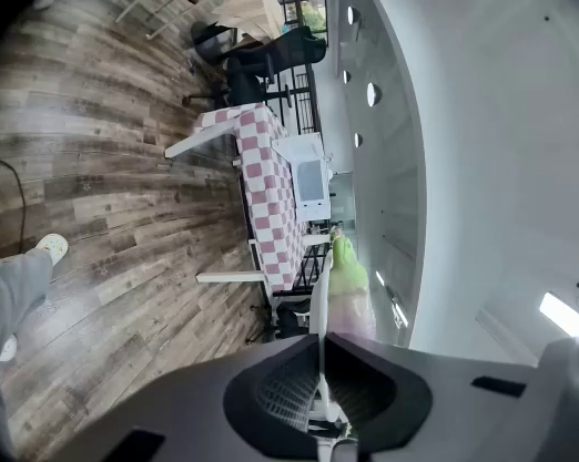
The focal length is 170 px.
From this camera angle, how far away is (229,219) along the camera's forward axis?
66.90 inches

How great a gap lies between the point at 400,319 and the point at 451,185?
409.7 cm

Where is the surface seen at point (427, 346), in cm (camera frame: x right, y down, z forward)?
(225.1, 190.5, 180.5)

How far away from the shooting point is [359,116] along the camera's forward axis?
4.883 m

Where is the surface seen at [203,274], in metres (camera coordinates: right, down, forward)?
(-0.640, 0.305, 1.167)

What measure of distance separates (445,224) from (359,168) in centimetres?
437.0

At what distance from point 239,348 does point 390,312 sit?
5.020 meters

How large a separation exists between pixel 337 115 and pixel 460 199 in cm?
530.5

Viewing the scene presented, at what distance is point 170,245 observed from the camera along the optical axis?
100.1 centimetres

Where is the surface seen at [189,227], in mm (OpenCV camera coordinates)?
(-746, -36, 1186)

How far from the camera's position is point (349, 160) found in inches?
215.22

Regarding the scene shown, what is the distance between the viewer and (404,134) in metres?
3.375

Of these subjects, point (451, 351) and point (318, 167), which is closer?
point (318, 167)

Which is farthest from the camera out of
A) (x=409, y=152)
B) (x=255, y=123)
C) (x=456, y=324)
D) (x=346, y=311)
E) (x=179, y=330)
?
(x=409, y=152)

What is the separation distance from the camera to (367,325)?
0.336 ft

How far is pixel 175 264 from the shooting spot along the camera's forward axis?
101.8 centimetres

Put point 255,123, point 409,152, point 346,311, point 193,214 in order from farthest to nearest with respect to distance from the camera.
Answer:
point 409,152 → point 193,214 → point 255,123 → point 346,311

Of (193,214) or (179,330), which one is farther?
(193,214)

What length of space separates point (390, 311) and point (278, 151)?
5.680 meters

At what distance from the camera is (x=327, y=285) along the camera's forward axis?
109 mm

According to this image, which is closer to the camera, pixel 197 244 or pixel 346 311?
pixel 346 311

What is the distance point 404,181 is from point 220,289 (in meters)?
4.849

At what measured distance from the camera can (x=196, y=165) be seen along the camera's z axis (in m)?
1.305
